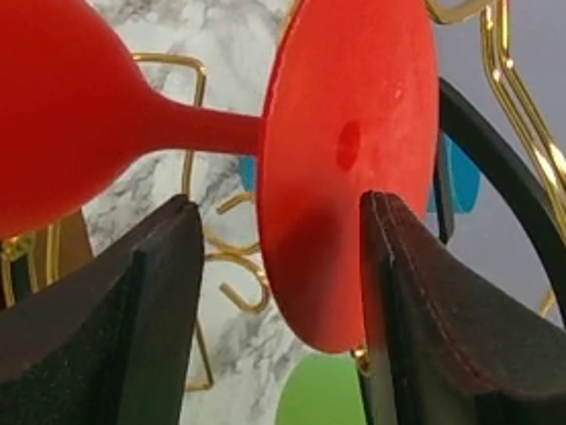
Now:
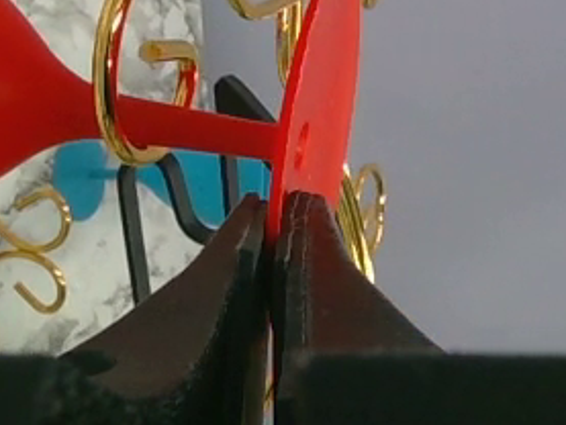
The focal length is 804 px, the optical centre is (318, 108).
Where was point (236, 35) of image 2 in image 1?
hidden
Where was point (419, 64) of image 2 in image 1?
out of view
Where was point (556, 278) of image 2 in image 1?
out of view
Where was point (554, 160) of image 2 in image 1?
out of view
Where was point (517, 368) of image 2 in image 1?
on the gripper
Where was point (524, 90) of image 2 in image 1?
out of view
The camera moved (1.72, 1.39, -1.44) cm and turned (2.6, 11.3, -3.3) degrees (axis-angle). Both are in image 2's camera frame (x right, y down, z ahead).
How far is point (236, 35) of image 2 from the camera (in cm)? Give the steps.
Same point in image 1: hidden, so can't triangulate
Depth ~ 91.0 cm
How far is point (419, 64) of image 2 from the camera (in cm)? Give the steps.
Same point in image 1: out of view, so can't triangulate
Depth ~ 86.7 cm
